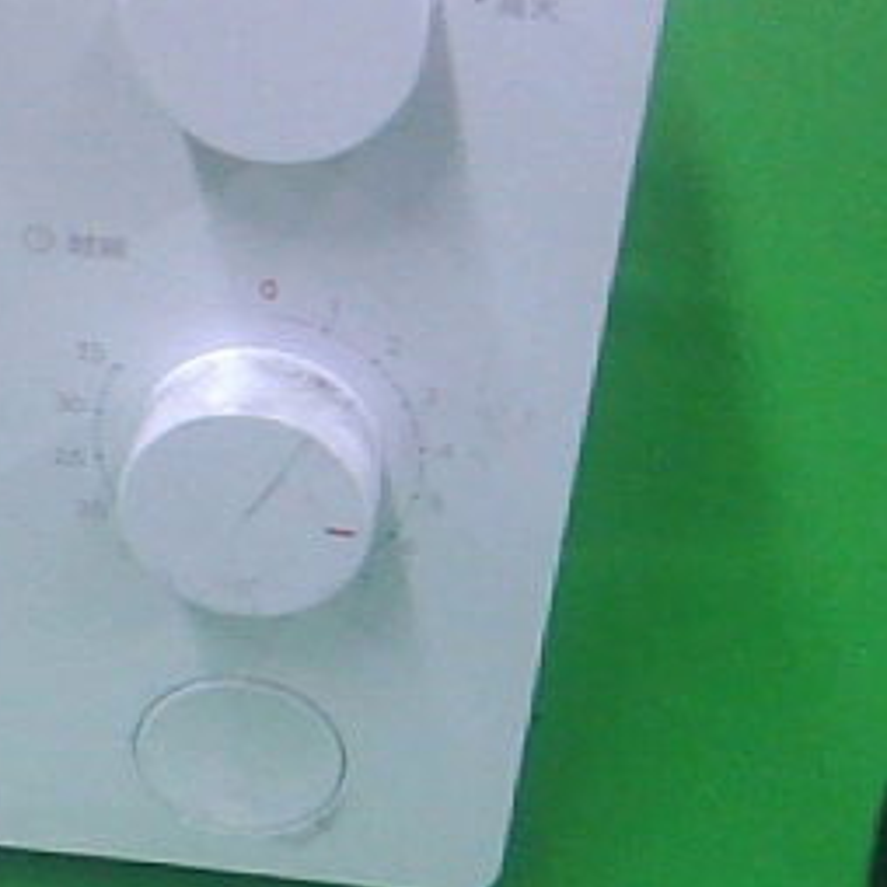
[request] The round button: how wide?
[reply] 3.5cm
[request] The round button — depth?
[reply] 28.9cm
